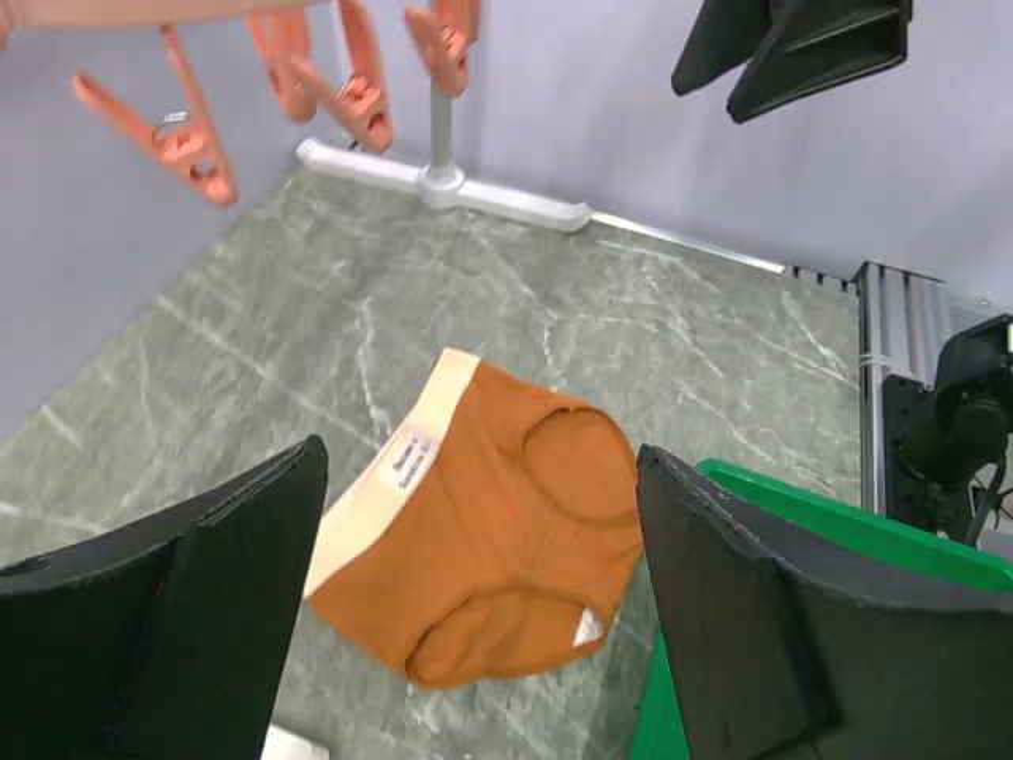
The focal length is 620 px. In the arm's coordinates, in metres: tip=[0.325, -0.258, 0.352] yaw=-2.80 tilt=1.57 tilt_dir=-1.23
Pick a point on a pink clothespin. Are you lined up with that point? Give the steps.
Pink clothespin: at (445, 32)
Going straight down, the gripper lands at: (464, 731)
Error right in the image ~ -0.022 m
Error up in the image ~ 0.201 m
Image right, in the arm's axes = (cos(yaw), sin(yaw)) = (cos(-2.80), sin(-2.80)) = (-0.942, -0.335)
Image up, in the arm's axes = (-sin(yaw), cos(yaw)) = (0.335, -0.942)
Move = error right * image right + error up * image up = -0.022 * (-0.942, -0.335) + 0.201 * (0.335, -0.942) = (0.088, -0.182) m
Target = tip + move = (0.325, -0.258) + (0.088, -0.182) = (0.413, -0.440) m
Length of the move = sqrt(0.088**2 + (-0.182)**2) = 0.202 m
Lined up (within 0.02 m)? 0.202 >= 0.02, so no
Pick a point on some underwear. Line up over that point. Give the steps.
Underwear: at (477, 558)
Going straight down, the gripper lands at: (464, 731)
Error right in the image ~ 0.004 m
Error up in the image ~ 0.119 m
Image right, in the arm's axes = (cos(yaw), sin(yaw)) = (cos(-2.80), sin(-2.80)) = (-0.942, -0.335)
Image up, in the arm's axes = (-sin(yaw), cos(yaw)) = (0.335, -0.942)
Move = error right * image right + error up * image up = 0.004 * (-0.942, -0.335) + 0.119 * (0.335, -0.942) = (0.036, -0.113) m
Target = tip + move = (0.325, -0.258) + (0.036, -0.113) = (0.361, -0.371) m
Length of the move = sqrt(0.036**2 + (-0.113)**2) = 0.119 m
Lined up to begin with (within 0.02 m)? 0.119 >= 0.02, so no
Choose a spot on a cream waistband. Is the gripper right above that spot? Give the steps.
Cream waistband: at (374, 499)
Going straight down, the gripper lands at: (464, 731)
Error right in the image ~ -0.080 m
Error up in the image ~ 0.161 m
Image right, in the arm's axes = (cos(yaw), sin(yaw)) = (cos(-2.80), sin(-2.80)) = (-0.942, -0.335)
Image up, in the arm's axes = (-sin(yaw), cos(yaw)) = (0.335, -0.942)
Move = error right * image right + error up * image up = -0.080 * (-0.942, -0.335) + 0.161 * (0.335, -0.942) = (0.129, -0.125) m
Target = tip + move = (0.325, -0.258) + (0.129, -0.125) = (0.454, -0.383) m
Length of the move = sqrt(0.129**2 + (-0.125)**2) = 0.180 m
Lined up (within 0.02 m)? 0.180 >= 0.02, so no
